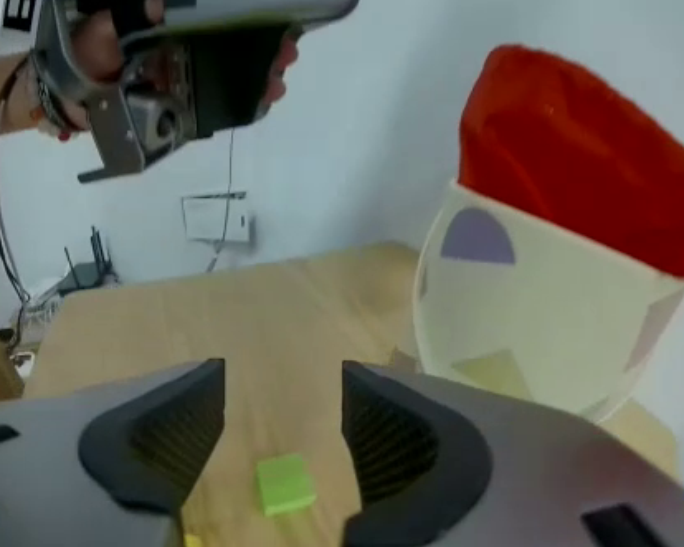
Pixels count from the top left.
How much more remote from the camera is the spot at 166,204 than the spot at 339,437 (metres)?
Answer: 0.637 m more distance.
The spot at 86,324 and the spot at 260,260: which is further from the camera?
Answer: That's the spot at 260,260.
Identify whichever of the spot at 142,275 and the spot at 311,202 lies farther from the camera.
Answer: Farther: the spot at 142,275
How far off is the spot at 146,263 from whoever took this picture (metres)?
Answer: It's roughly 0.885 m from the lens.
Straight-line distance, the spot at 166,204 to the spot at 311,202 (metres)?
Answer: Best guess: 0.635 m.
